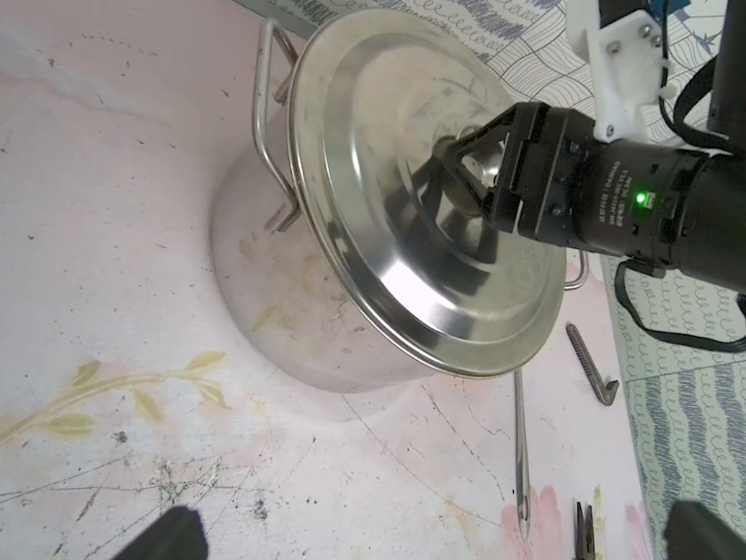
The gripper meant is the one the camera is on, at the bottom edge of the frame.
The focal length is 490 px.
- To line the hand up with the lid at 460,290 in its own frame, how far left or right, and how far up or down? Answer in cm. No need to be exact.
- Right by 2 centimeters and down by 7 centimeters
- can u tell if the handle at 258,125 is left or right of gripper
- Left
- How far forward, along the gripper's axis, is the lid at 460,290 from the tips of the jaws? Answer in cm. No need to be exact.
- Roughly 21 centimeters
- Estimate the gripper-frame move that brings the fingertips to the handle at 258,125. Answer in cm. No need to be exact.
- Left by 9 centimeters, up by 3 centimeters and forward by 19 centimeters
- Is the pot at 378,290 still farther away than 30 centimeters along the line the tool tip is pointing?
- No
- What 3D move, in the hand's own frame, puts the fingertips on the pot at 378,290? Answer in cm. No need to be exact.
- Left by 3 centimeters, down by 6 centimeters and forward by 18 centimeters
